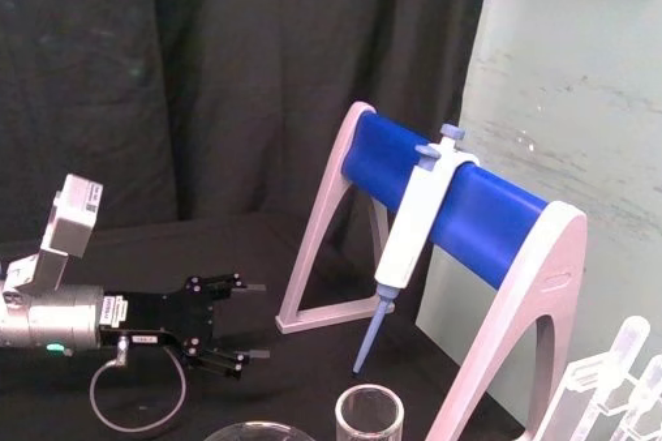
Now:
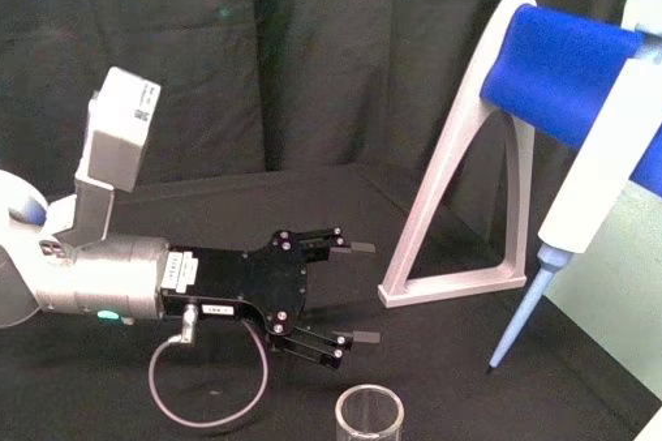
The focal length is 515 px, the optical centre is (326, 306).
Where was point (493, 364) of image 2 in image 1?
[355, 371]
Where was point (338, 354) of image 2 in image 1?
[238, 368]
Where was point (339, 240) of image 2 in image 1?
[238, 282]
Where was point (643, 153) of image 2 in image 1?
[432, 223]
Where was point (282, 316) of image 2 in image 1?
[194, 342]
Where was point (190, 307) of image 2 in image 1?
[123, 338]
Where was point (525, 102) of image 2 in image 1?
[370, 180]
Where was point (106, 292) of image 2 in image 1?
[55, 330]
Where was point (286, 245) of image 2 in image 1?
[196, 288]
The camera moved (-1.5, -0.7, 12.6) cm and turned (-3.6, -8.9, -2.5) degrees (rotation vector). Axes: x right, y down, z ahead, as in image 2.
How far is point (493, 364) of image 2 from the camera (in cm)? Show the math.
In image 1: (355, 371)
Lens distortion: small
Without the rotation = (355, 371) rotated by (3.6, 8.9, 2.5) degrees = (434, 342)
Shift in x = 434 - 493 = -59 px
Pixels from centre = 434 - 326 = 108 px
Depth = (focal length × move right - pixels from centre × move ahead) / shift = (515 × (-1.5) - 108 × 12.6) / (-59) = (-772.5 - 1360.8) / (-59) = -2133.3 / (-59) = 36.2 cm
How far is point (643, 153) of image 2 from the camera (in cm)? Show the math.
In image 1: (432, 223)
Lens distortion: small
Without the rotation = (432, 223) rotated by (3.6, 8.9, 2.5) degrees = (525, 191)
Shift in x = 525 - 643 = -118 px
Pixels from centre = 525 - 326 = 199 px
Depth = (focal length × move right - pixels from centre × move ahead) / shift = (515 × (-1.5) - 199 × 12.6) / (-118) = (-772.5 - 2507.4) / (-118) = -3279.9 / (-118) = 27.8 cm
